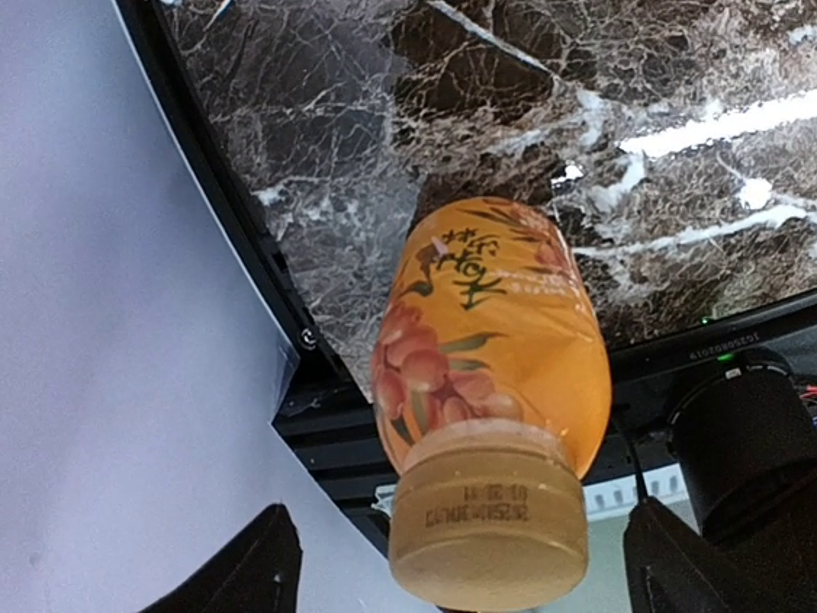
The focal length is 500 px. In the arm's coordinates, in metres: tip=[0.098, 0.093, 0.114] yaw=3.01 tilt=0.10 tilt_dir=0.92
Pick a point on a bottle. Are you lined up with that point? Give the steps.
Bottle: pixel (491, 387)
Where the gripper would land: (464, 530)
Error right in the picture ≈ 0.005 m
Error up in the picture ≈ 0.023 m
Picture right, in the arm's axes = (cos(yaw), sin(yaw)) = (cos(3.01), sin(3.01)) = (-0.991, 0.131)
Picture up, in the arm's axes = (-sin(yaw), cos(yaw)) = (-0.131, -0.991)
Move = error right × picture right + error up × picture up = 0.005 × (-0.991, 0.131) + 0.023 × (-0.131, -0.991) = (-0.008, -0.022) m
Target = tip + move = (0.098, 0.093) + (-0.008, -0.022) = (0.090, 0.071) m
Length of the move = √((-0.008)² + (-0.022)²) = 0.023 m
Lined up (within 0.02 m)? 0.023 ≥ 0.02, so no
